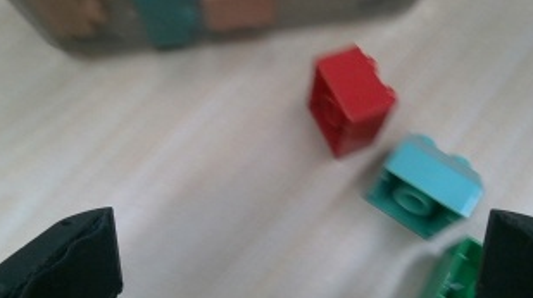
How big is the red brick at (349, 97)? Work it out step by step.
Physical size ≈ 4.0 cm
Edges: (326, 53), (372, 140)
Size in the image = √((372 - 326)² + (140 - 53)²) = 98 px
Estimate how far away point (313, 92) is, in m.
0.162
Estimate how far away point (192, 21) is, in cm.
17.2
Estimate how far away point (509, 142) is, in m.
0.167
